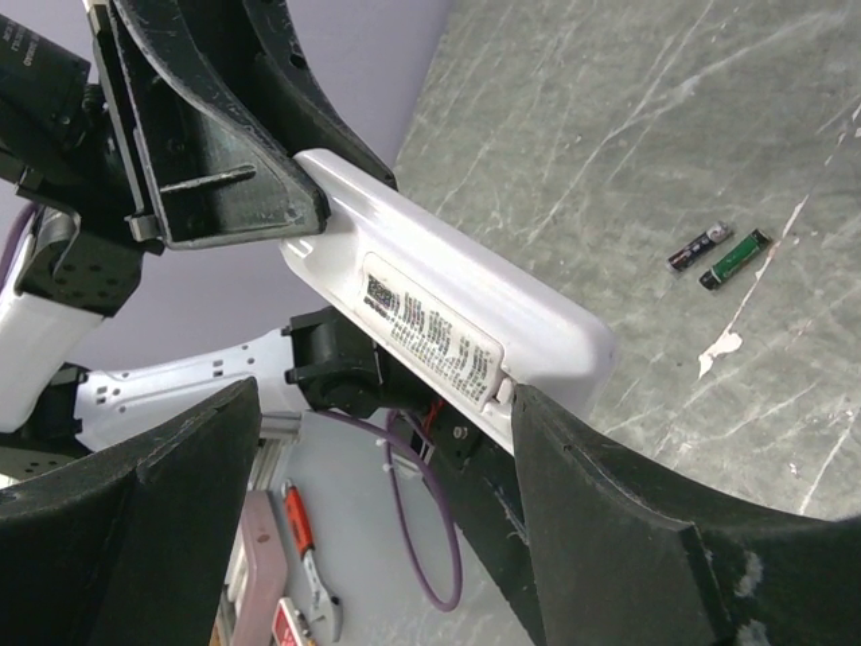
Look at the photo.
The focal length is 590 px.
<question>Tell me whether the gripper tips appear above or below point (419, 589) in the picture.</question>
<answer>above</answer>
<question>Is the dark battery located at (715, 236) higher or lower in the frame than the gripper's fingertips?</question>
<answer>higher</answer>
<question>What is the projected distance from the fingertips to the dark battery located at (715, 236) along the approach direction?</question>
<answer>7.1 in</answer>
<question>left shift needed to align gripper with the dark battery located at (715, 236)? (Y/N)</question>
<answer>N</answer>
